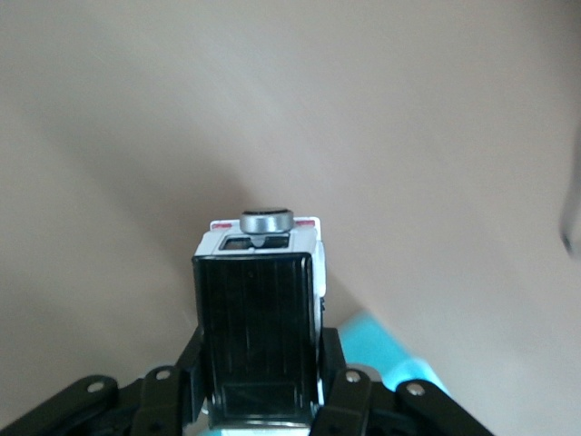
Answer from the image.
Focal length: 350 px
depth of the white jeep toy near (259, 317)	0.125 m.
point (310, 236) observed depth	0.136 m.
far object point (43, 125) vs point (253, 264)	Point (43, 125).
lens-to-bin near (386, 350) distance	0.284 m.
